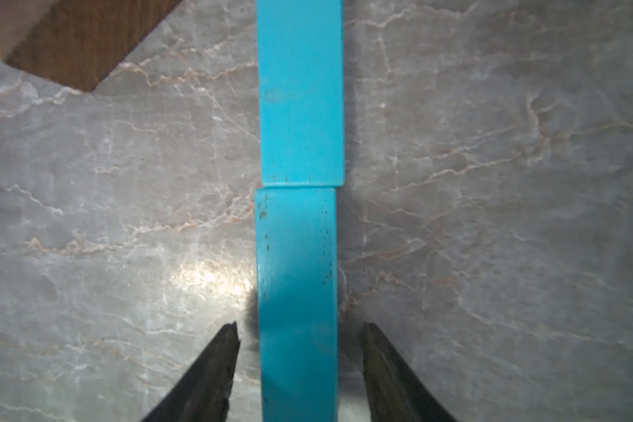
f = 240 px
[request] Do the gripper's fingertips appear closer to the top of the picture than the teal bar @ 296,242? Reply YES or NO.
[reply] NO
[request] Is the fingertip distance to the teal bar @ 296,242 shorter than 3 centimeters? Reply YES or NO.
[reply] NO
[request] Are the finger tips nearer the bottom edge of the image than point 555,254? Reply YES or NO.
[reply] YES
